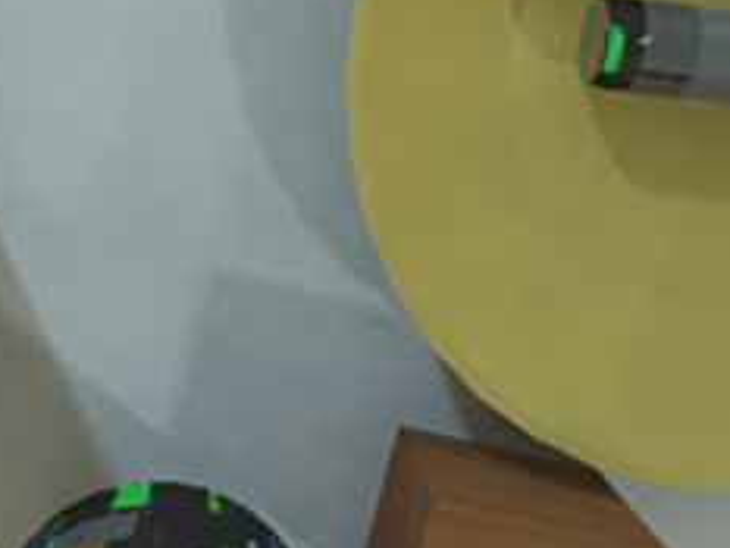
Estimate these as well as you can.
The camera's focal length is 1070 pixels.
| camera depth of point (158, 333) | 22 centimeters |
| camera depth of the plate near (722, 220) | 23 centimeters |
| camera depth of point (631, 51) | 20 centimeters |
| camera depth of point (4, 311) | 22 centimeters |
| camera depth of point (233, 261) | 22 centimeters |
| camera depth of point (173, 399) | 22 centimeters |
